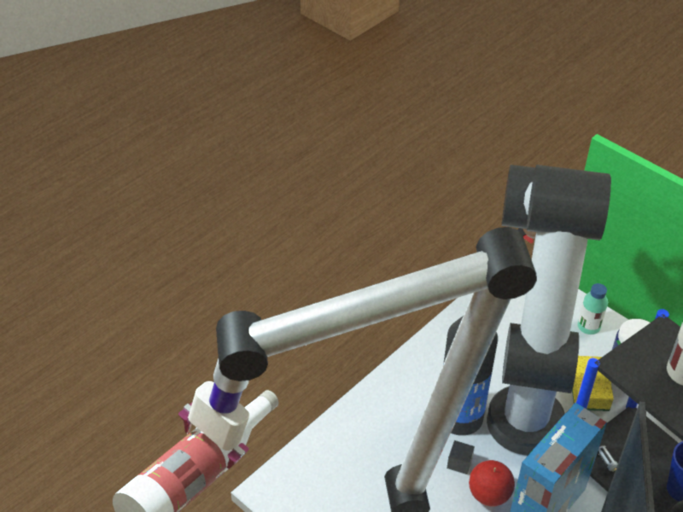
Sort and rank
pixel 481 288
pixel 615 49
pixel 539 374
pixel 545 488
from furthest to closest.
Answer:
pixel 615 49, pixel 539 374, pixel 545 488, pixel 481 288

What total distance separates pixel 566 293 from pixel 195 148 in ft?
6.44

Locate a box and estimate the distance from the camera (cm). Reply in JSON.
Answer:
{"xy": [559, 463], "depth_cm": 173.1}

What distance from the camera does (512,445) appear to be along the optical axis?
6.462 feet

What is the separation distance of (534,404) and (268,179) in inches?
66.10

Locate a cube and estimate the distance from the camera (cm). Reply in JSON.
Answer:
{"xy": [460, 456], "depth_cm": 193.4}

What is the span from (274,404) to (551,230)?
52.1 cm

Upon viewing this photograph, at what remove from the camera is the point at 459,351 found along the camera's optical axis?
4.819ft

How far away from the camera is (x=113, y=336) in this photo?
2959 mm

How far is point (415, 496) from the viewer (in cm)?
169.3

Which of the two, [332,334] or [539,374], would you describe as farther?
[539,374]

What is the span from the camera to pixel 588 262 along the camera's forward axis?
8.582 feet

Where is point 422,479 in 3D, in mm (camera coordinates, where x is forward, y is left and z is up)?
(1666, -124, -342)

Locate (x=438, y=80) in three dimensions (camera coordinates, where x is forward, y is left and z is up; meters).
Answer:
(3.792, -0.338, 0.612)

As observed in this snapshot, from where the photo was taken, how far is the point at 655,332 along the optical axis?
1.84 metres

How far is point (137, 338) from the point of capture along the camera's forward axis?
116.37 inches

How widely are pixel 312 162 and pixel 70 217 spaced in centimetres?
77.2

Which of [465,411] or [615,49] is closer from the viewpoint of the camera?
[465,411]

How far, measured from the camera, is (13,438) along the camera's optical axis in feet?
8.93
